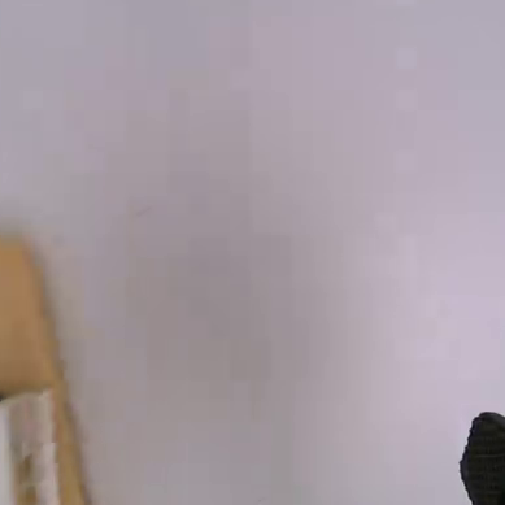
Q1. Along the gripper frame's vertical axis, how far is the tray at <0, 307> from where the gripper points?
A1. Down: 0.082 m.

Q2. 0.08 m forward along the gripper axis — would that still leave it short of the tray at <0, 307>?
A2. Yes.

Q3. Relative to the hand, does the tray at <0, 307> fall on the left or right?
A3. left

